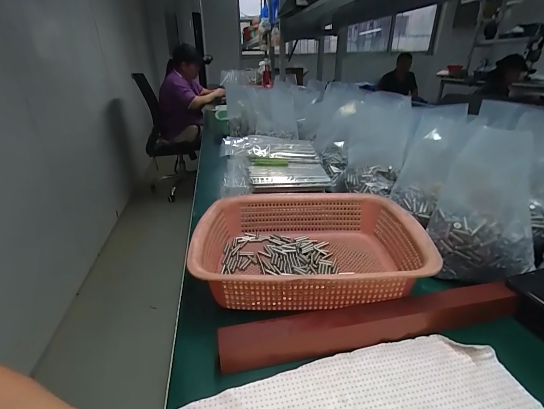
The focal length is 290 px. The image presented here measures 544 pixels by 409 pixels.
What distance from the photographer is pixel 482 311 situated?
1.134ft

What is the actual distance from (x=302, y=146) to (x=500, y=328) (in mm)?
431

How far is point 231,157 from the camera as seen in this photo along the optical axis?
0.578 m

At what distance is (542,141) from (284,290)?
0.390m

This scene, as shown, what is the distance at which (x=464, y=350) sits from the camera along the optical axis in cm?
31.4

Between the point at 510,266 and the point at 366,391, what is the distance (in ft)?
0.850

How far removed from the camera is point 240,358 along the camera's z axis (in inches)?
11.61

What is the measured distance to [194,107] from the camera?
2.066m

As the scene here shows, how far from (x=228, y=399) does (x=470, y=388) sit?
0.231m

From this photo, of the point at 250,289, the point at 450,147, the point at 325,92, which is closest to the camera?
the point at 250,289

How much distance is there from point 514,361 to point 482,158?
0.253 meters

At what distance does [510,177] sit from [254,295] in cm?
36.5

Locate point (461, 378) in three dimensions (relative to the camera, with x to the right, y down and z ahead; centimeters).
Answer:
(18.8, 17.3, 28.9)

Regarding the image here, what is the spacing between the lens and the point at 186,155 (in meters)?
2.285

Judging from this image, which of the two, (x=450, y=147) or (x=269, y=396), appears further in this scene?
(x=450, y=147)

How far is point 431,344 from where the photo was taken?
0.323 meters

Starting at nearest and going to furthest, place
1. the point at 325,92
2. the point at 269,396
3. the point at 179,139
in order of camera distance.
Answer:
the point at 269,396 < the point at 325,92 < the point at 179,139

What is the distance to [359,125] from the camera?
2.009 ft

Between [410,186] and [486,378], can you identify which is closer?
[486,378]

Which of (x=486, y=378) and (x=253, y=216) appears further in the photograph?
(x=253, y=216)

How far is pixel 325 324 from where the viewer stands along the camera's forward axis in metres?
0.300

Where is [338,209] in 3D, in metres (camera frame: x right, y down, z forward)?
(0.114, 0.009, 0.501)

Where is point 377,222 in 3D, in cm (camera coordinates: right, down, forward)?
(17.4, 2.9, 48.3)
